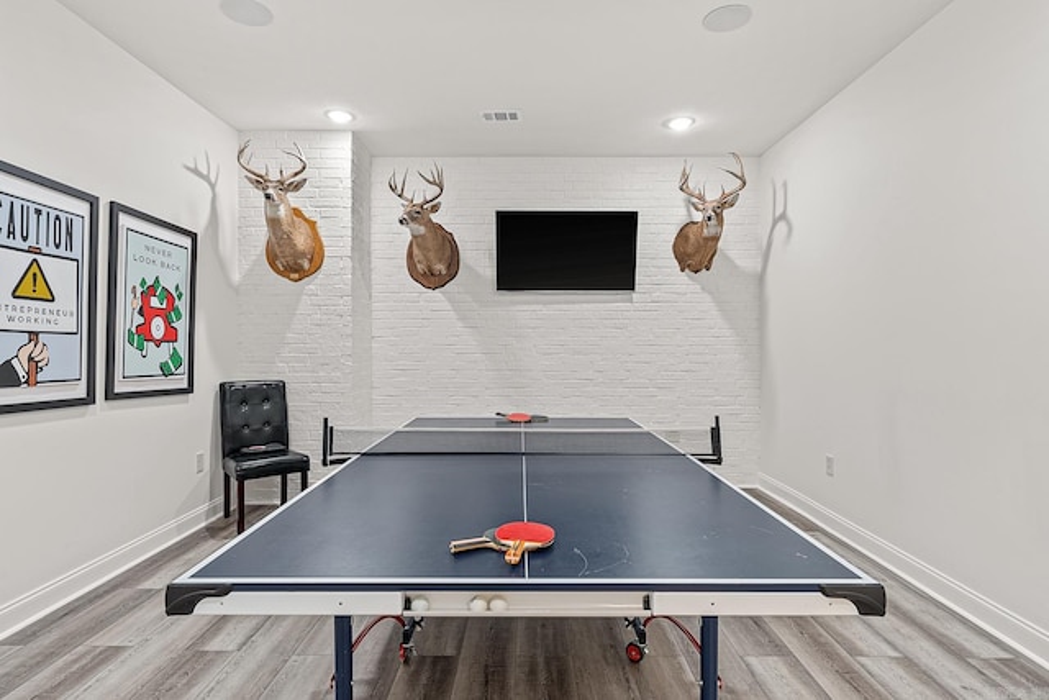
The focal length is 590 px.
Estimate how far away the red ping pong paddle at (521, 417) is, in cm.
380.9
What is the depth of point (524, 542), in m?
1.353
